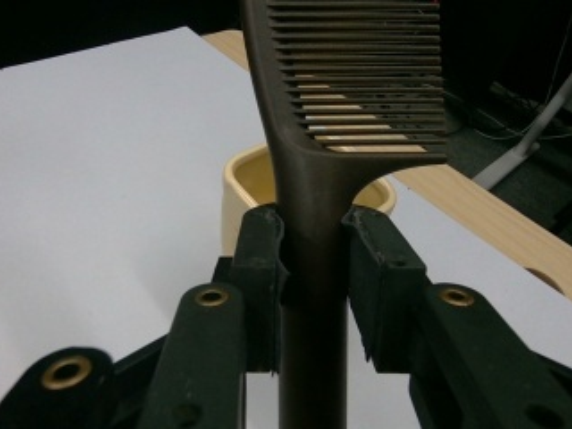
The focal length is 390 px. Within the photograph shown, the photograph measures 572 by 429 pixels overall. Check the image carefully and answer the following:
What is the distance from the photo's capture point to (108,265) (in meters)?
0.292

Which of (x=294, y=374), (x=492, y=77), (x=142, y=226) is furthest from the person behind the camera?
(x=492, y=77)

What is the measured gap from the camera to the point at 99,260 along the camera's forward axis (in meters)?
0.294

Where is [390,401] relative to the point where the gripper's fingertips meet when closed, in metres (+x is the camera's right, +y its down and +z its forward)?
(0.061, 0.116, 0.142)

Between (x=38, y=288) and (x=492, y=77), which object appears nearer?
(x=38, y=288)

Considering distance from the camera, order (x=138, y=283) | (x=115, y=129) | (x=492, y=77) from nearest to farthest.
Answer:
(x=138, y=283) < (x=115, y=129) < (x=492, y=77)

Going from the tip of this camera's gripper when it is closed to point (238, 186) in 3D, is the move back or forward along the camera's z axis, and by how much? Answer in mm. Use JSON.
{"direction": "forward", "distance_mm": 99}

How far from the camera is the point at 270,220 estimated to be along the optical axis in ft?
0.310

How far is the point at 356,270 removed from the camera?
88mm

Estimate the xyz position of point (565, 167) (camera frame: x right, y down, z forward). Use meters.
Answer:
(1.145, -0.195, 1.598)

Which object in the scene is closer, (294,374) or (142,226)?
(294,374)

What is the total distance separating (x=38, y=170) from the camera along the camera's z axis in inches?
13.55

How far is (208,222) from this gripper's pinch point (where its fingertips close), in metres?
0.231

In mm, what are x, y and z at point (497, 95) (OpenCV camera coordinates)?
(992, -558, 1826)

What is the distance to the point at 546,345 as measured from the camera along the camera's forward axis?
29.5cm

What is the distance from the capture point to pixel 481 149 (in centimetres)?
162.2

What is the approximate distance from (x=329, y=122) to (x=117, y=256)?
0.253 metres

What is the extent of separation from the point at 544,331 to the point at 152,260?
309 millimetres

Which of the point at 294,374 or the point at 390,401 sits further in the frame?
the point at 390,401

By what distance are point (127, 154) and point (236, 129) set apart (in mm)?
116

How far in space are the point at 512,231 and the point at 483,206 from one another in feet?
0.125

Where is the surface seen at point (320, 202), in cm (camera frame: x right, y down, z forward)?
(0.8, -0.3, 9.3)

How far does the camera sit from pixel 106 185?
34.5 cm

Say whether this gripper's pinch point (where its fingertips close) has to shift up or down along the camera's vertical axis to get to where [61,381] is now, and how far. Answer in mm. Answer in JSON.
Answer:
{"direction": "down", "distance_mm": 18}

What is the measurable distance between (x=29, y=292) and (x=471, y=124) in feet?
6.008

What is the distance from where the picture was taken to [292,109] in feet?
0.315

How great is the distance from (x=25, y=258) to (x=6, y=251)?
0.017m
